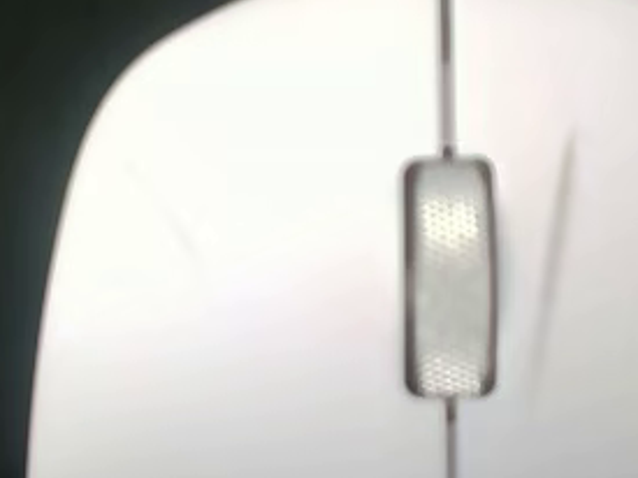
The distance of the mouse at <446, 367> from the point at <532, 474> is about 9 mm.
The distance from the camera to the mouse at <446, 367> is 95 mm.
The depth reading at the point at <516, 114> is 98 mm.
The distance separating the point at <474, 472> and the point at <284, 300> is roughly 17 mm.
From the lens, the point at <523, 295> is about 96 mm away.
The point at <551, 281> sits 96 mm from the camera.
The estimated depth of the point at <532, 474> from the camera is 96 mm.
